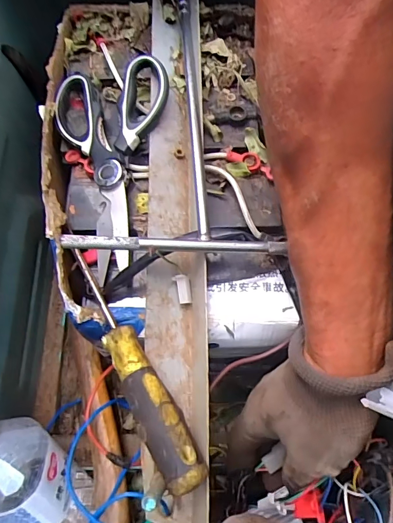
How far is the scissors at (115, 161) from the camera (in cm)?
30.7
